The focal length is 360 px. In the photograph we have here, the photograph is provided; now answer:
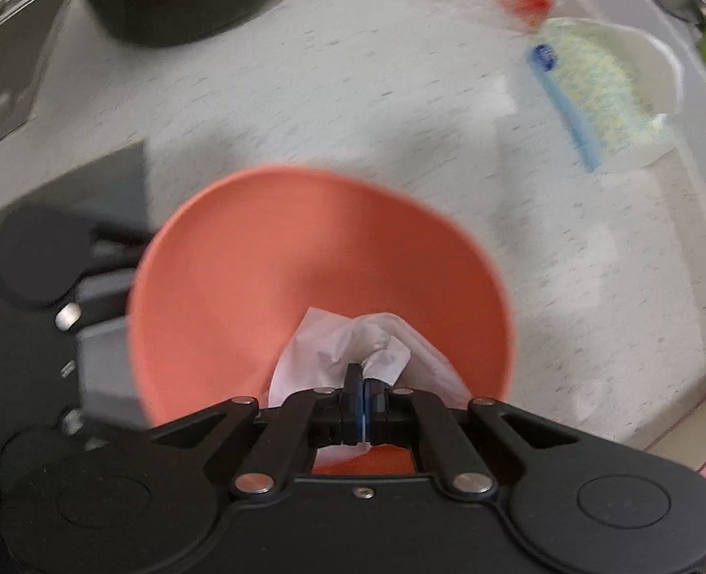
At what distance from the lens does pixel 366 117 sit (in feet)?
0.793

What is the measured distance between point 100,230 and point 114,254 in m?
0.013

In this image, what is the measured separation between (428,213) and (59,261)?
15.3 cm

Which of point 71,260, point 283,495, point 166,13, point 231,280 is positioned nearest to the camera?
point 283,495

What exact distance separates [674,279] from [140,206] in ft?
1.432

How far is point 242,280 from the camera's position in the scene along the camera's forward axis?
163 mm

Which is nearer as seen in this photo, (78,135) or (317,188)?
(317,188)

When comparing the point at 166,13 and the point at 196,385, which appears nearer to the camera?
the point at 196,385

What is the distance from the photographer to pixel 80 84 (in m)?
0.232

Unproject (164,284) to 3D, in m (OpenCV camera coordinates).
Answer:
(-0.073, -0.001, 0.131)

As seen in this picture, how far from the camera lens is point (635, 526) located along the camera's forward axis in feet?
0.114

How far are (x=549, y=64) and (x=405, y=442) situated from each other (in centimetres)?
31.9

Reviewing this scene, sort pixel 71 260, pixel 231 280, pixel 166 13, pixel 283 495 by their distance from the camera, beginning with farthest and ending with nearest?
pixel 166 13
pixel 231 280
pixel 71 260
pixel 283 495

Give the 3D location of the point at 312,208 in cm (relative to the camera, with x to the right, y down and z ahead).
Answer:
(-1.8, -3.4, 15.7)

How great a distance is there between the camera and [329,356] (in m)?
0.144

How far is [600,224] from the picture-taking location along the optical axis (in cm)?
24.2

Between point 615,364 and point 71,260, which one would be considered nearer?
point 71,260

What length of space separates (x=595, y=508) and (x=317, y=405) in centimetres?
7.2

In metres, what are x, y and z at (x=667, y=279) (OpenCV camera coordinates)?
(0.277, -0.006, 0.239)

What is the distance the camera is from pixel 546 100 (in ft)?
0.852

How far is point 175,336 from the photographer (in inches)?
5.25

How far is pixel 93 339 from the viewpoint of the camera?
20.1 centimetres

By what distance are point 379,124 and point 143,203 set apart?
0.565 feet
